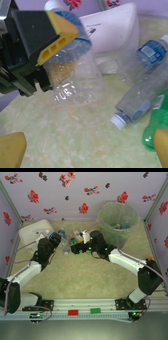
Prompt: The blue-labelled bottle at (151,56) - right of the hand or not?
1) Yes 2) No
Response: 1

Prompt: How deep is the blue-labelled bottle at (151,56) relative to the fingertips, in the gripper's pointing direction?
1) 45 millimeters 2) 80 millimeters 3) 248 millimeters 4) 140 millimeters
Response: 3

